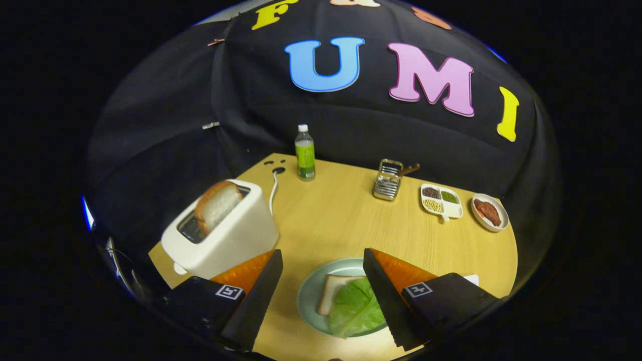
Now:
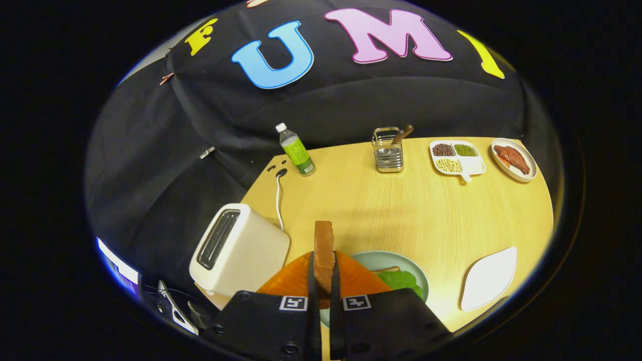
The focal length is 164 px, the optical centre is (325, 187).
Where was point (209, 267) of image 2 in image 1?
[195, 241]
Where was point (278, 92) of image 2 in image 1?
[308, 95]
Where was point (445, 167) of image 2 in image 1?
[430, 206]
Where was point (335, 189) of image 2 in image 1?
[330, 200]
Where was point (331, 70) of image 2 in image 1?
[365, 95]
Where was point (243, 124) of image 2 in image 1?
[259, 112]
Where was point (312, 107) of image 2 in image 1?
[333, 120]
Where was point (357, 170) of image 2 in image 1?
[354, 189]
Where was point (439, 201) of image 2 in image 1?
[420, 231]
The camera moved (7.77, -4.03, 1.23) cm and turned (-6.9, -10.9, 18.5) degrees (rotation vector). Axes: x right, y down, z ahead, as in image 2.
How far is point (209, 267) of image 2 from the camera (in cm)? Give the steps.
In image 1: (195, 241)
Lens distortion: too large to triangulate
Depth by eye ~ 18.3 cm
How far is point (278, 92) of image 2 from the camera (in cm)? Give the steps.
In image 1: (308, 95)
Lens distortion: too large to triangulate
Depth by eye ~ 50.8 cm
